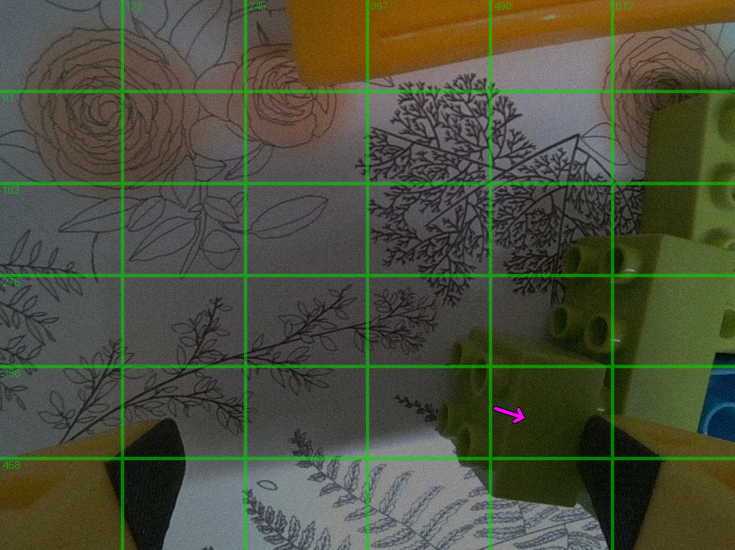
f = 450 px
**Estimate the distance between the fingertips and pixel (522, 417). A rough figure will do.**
~30 mm

